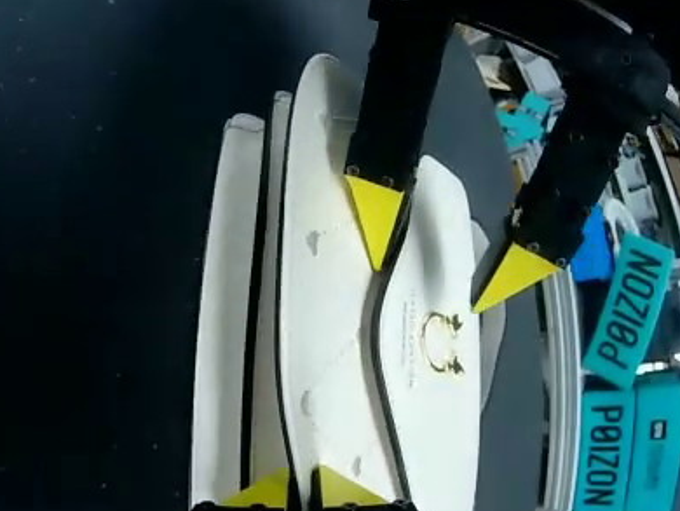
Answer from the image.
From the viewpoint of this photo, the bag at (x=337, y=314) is 123 mm away.
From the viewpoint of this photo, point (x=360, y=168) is 129 mm away.
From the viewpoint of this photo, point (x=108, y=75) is 120 mm away.
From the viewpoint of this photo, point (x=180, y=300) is 122 mm away.
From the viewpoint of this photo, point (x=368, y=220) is 134 mm away.
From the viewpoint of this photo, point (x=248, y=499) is 72 mm away.
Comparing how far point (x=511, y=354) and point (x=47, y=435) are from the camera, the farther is point (x=511, y=354).
